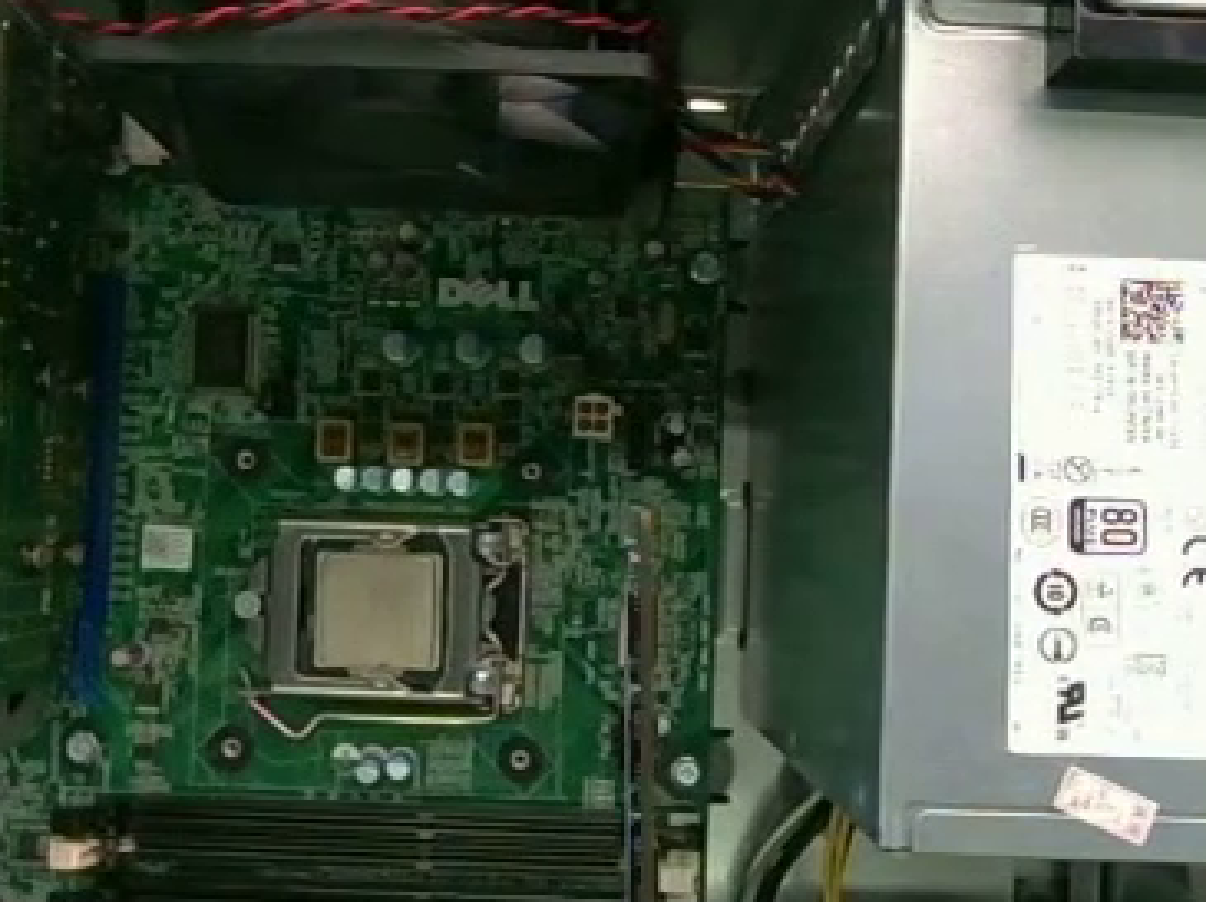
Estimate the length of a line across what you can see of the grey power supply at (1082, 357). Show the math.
Physical size ≈ 11.9 cm
Edge pixels: (1071, 852), (1089, 89)
Apparent size = √((1089 − 1071)² + (852 − 89)²) = 763 px
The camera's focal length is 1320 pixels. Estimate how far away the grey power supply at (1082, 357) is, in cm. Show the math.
Depth = focal length × physical size / apparent size = 1320 × 11.9 / 763 = 20.6 cm
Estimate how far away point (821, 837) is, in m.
0.341
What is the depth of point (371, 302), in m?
0.346
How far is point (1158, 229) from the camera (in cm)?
20.5
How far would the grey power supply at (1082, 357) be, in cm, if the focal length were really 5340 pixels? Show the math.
Depth = focal length × physical size / apparent size = 5340 × 11.9 / 763 = 83.3 cm
